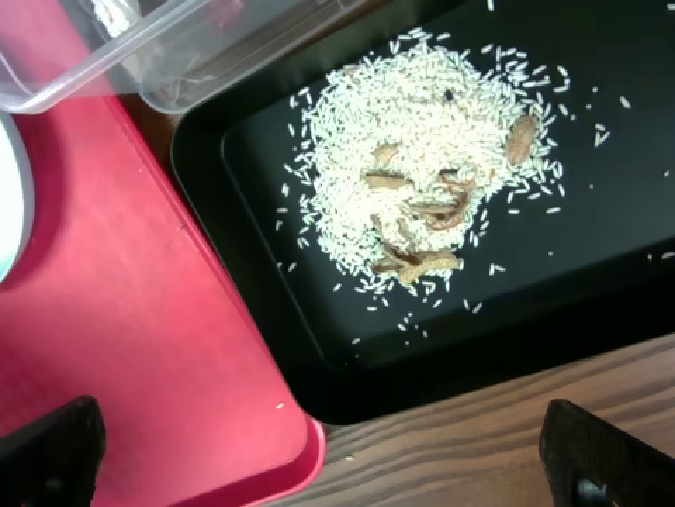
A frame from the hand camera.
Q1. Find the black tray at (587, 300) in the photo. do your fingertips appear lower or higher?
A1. lower

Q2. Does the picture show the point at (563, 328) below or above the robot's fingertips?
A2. above

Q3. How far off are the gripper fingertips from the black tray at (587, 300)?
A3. 0.209 meters

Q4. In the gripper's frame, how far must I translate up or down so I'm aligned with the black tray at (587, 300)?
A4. down: 0.055 meters

